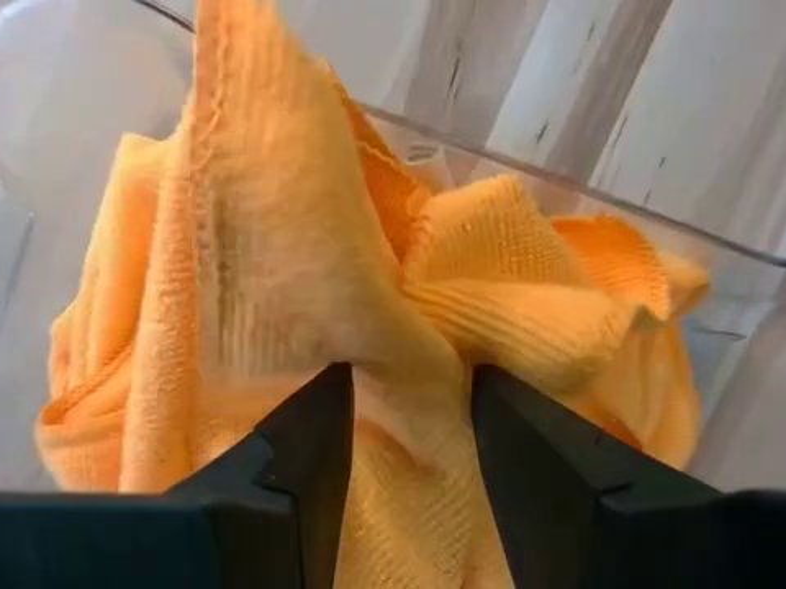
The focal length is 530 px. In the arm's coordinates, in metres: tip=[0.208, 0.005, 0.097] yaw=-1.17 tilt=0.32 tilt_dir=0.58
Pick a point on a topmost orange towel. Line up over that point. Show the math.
Topmost orange towel: pixel (271, 246)
Where the gripper would land: (419, 390)
Gap right in the image: about -0.029 m
Gap up in the image: about 0.030 m
Image right, in the arm's axes = (cos(yaw), sin(yaw)) = (cos(-1.17), sin(-1.17)) = (0.390, -0.921)
Image up, in the arm's axes = (-sin(yaw), cos(yaw)) = (0.921, 0.390)
Move = gap right * image right + gap up * image up = -0.029 * (0.390, -0.921) + 0.030 * (0.921, 0.390) = (0.016, 0.038) m
New position = tip + move = (0.208, 0.005) + (0.016, 0.038) = (0.224, 0.043) m
Length of the move = sqrt(0.016^2 + 0.038^2) = 0.041 m
Lined up before moving (within 0.02 m)? 0.041 >= 0.02, so no
